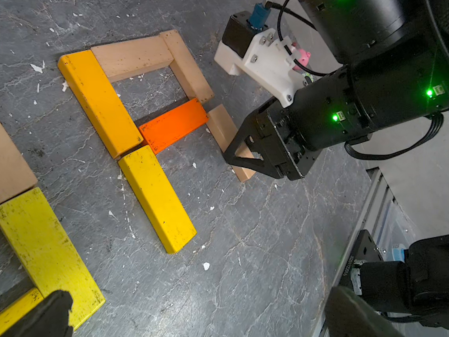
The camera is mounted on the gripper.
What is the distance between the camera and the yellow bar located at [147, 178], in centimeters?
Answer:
~23.4cm.
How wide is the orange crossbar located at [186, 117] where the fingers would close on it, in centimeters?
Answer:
~2.9cm.
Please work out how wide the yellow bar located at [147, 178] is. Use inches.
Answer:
~1.2in.
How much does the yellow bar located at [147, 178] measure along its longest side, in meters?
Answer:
~0.089m.
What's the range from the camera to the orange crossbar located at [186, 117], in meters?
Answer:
~0.286m.
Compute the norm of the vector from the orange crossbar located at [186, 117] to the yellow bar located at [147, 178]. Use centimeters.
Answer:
~8.4cm.
